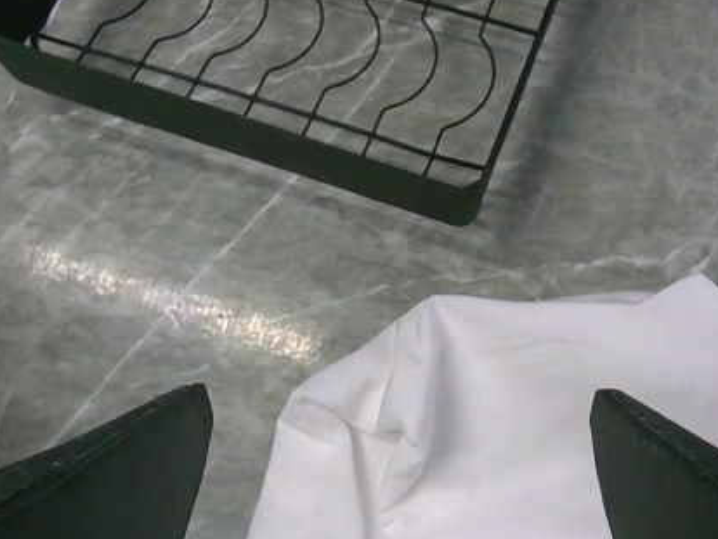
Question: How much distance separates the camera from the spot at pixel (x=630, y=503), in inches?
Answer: 4.5 inches.

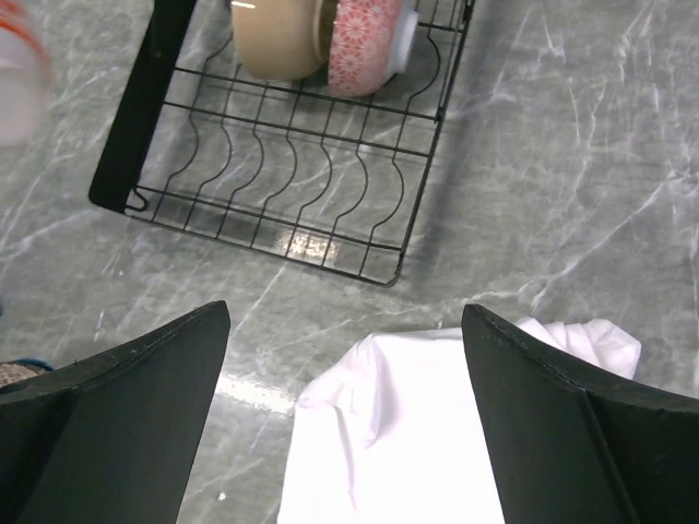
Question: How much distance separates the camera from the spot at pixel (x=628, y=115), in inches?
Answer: 15.6 inches.

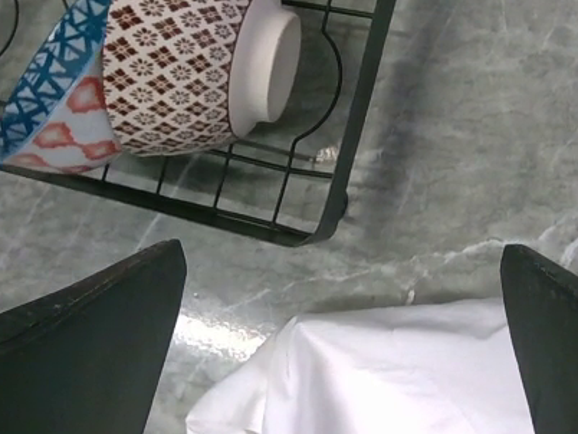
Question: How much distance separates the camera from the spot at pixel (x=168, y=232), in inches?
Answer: 14.2 inches.

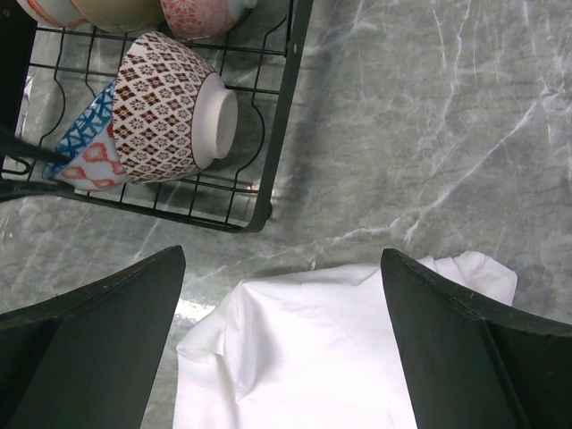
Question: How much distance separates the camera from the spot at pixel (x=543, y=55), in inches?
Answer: 11.8 inches.

